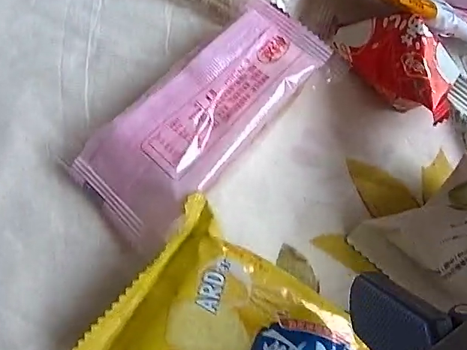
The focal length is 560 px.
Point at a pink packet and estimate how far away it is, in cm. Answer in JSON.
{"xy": [206, 119], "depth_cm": 18.4}
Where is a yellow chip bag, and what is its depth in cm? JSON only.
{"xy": [236, 348], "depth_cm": 15.0}
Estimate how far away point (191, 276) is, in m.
0.160
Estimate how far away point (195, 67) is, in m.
0.189
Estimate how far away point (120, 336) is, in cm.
15.4
